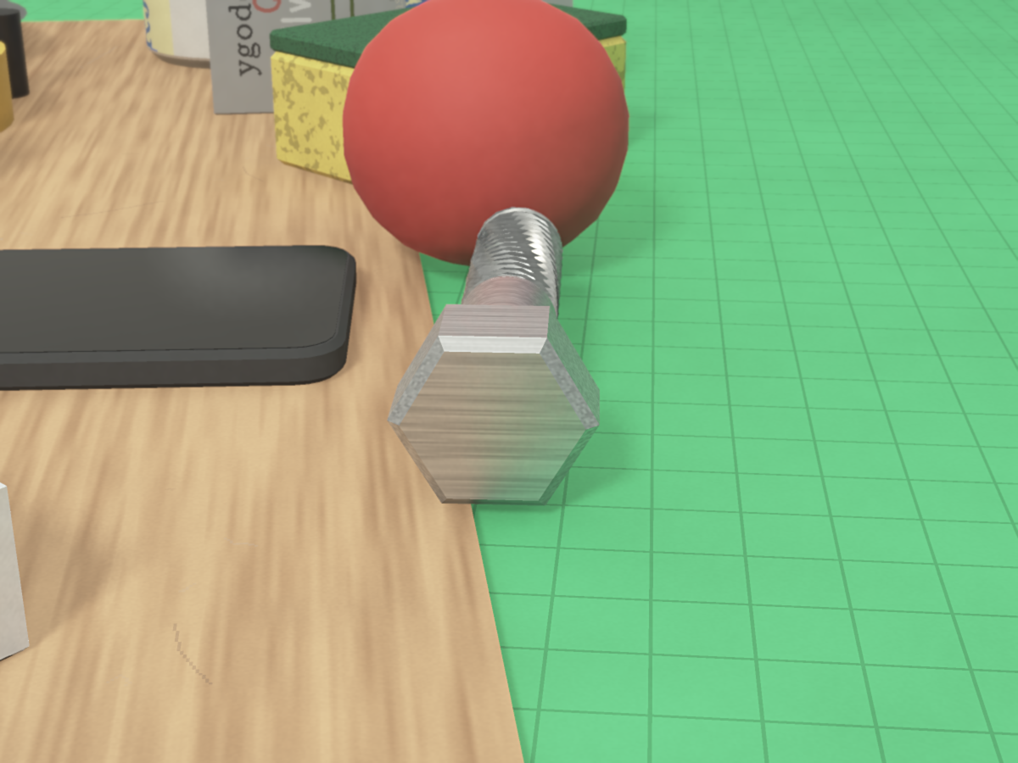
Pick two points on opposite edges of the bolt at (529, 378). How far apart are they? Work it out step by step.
Physical size ≈ 3.2 cm
Edges: (433, 327), (599, 416)
Apparent size = √((599 - 433)² + (416 - 327)²) = 188 px
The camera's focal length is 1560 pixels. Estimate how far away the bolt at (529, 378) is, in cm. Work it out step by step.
Distance = focal length × physical size / apparent size = 1560 × 3.2 / 188 = 26.6 cm
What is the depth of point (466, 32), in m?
0.354
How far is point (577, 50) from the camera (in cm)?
36.0
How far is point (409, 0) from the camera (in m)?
0.528
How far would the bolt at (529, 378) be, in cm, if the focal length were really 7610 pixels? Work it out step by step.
Distance = focal length × physical size / apparent size = 7610 × 3.2 / 188 = 129.5 cm
